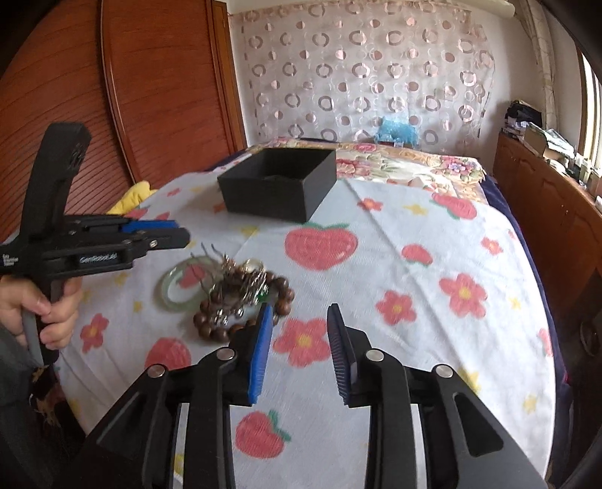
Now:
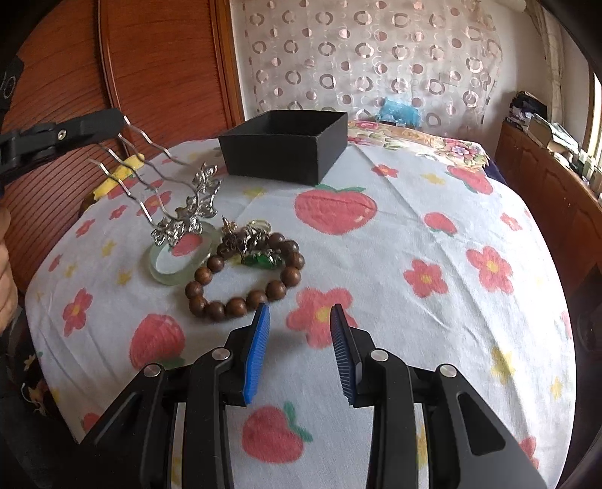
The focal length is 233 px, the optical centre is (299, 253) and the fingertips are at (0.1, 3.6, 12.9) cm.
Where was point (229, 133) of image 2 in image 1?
[227, 174]
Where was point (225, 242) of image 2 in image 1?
[225, 279]
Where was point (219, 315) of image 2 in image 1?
[223, 338]
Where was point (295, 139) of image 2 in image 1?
[283, 183]
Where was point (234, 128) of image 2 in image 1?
[232, 165]
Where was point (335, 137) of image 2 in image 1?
[322, 177]
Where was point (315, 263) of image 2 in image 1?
[299, 297]
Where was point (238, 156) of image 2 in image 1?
[235, 197]
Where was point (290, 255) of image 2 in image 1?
[282, 289]
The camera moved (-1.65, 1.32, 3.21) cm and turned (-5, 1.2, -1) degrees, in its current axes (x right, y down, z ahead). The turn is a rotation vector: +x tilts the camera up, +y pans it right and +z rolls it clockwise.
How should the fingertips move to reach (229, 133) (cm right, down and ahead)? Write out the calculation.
Match in image 1: (227, 174)
Lens distortion: too large to triangulate
Depth by eye: about 25.8 cm
Right of the camera: about -9.0 cm
Down from the camera: about -15.3 cm
Offset = (right, down, depth) - fingertips = (-9.0, -15.3, 25.8) - (0.1, 3.6, 12.9) = (-9.1, -18.9, 12.9) cm
Would the fingertips close on that exact spot? no
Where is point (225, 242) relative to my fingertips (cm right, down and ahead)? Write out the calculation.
Match in image 1: (225, 279)
Lens distortion: too large to triangulate
Depth by eye: about 18.0 cm
Right of the camera: about -6.0 cm
Down from the camera: about -0.9 cm
Offset = (right, down, depth) - fingertips = (-6.0, -0.9, 18.0) - (0.1, 3.6, 12.9) = (-6.1, -4.5, 5.1) cm
Would the fingertips close on that exact spot? no
